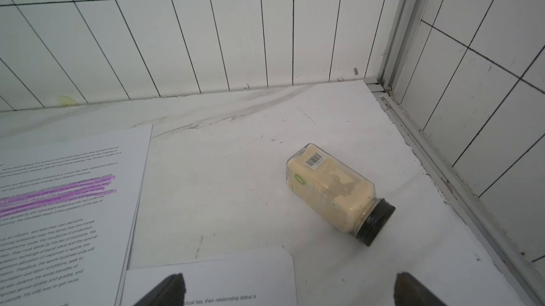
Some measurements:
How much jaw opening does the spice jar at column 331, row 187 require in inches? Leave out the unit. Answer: 2
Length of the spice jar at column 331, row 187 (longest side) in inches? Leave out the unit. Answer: 4
